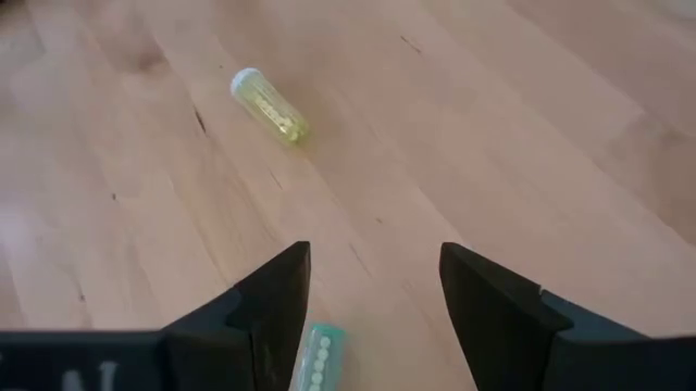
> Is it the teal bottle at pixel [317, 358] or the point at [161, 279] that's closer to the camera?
The teal bottle at pixel [317, 358].
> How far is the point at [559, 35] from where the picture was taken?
0.245 metres.
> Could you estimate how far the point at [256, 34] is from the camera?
0.297 metres.
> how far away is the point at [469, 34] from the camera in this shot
0.259 metres.
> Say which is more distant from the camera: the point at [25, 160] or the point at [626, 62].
The point at [25, 160].
